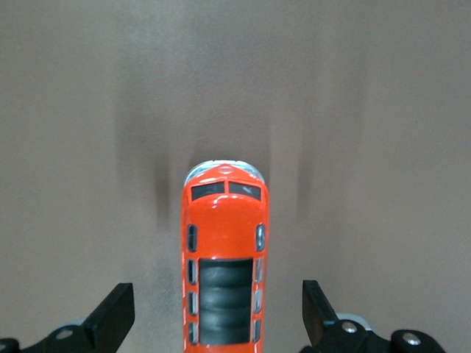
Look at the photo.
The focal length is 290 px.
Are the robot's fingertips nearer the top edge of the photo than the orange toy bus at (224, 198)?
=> no
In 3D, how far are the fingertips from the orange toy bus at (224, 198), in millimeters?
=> 61mm
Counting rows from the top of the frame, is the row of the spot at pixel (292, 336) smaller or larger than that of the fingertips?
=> larger
